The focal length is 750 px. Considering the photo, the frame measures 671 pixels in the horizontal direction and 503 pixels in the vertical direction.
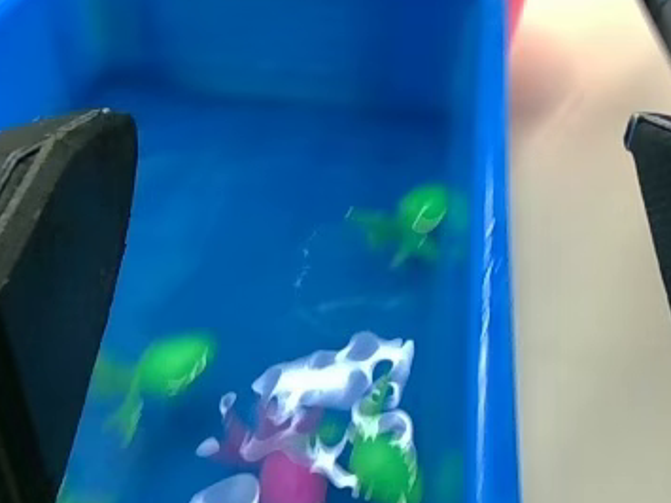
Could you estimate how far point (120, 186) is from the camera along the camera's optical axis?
0.090m

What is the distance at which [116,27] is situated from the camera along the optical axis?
0.322 meters

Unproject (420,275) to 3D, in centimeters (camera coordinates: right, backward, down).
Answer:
(2.8, -25.2, 0.7)

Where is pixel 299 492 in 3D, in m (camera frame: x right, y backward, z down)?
(-0.009, -0.192, 0.059)

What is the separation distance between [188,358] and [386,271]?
7.2cm

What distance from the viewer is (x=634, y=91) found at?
380mm

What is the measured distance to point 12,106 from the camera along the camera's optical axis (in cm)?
28.0

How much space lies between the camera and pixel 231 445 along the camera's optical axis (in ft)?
0.675

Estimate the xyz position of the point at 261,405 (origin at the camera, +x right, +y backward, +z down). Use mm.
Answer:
(-20, -213, 42)

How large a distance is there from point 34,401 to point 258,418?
0.148m

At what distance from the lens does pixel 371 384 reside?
0.217m

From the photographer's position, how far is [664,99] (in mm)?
377

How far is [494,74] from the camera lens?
232 mm

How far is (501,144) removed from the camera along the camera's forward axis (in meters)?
0.205

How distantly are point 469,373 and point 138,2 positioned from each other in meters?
0.235

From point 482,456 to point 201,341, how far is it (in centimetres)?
12.0
